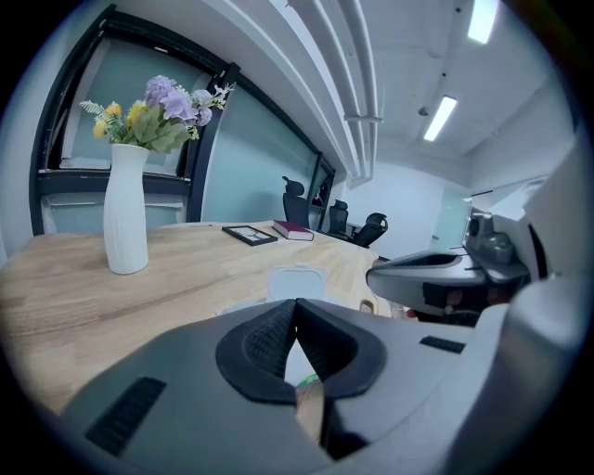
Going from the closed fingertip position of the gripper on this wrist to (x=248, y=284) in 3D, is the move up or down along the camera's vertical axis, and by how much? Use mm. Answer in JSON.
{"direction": "down", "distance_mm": 54}

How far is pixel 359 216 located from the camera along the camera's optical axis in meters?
3.512

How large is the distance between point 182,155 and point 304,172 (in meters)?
1.619

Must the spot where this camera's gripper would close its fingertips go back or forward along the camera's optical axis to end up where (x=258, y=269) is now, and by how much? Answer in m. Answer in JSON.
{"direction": "forward", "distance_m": 0.232}

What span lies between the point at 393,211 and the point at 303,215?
304.1 cm

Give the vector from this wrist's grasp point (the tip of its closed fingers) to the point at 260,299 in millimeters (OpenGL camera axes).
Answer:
(-73, -69, -132)

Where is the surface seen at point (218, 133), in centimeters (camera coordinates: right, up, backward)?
(-52.8, 69.4, -77.0)

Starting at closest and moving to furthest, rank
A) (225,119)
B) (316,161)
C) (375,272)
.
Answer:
(375,272), (225,119), (316,161)

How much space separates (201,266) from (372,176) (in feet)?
13.061

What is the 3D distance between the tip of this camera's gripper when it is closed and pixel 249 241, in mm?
418

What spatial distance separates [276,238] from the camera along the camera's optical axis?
59.8 cm

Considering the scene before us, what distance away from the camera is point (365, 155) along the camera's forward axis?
2.396 metres

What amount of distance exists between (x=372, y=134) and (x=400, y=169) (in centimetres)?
236.1

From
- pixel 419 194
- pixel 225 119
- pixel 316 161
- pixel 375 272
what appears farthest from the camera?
pixel 419 194

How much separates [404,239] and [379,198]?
1267 mm

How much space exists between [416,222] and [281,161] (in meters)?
3.647

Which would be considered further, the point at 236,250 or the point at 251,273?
the point at 236,250

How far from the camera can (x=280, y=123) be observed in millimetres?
1231

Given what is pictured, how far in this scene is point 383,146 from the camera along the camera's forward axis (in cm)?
306.5

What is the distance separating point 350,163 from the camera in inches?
105.75

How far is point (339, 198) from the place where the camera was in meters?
3.028

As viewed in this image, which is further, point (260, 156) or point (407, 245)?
point (407, 245)

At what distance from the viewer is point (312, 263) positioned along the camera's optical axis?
0.467 metres

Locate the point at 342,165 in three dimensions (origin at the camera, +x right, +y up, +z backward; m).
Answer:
(0.926, 1.348, -2.534)

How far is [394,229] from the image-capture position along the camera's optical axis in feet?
10.466

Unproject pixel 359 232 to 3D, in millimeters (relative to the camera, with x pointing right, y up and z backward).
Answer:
(677, 11, -1391)
